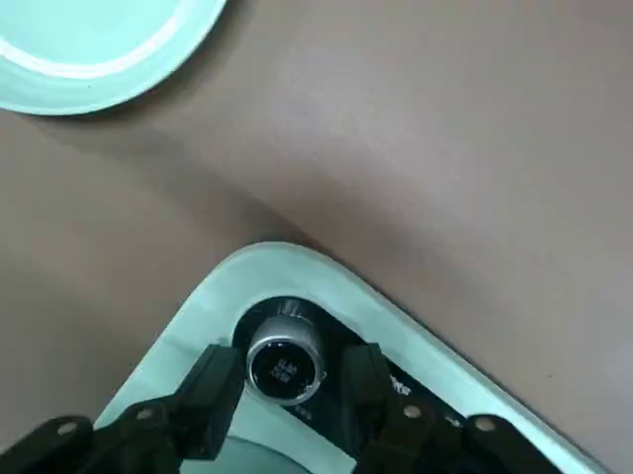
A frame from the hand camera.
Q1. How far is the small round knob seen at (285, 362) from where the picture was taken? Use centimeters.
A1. 15.5

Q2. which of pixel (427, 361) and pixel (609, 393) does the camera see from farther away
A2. pixel (609, 393)

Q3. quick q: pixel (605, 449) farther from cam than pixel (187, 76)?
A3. yes

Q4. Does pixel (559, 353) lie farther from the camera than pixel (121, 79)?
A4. yes

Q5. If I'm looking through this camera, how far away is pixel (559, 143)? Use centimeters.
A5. 20.6

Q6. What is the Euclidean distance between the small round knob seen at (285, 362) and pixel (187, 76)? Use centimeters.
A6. 15.9

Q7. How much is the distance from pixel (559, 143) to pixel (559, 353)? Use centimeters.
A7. 12.4

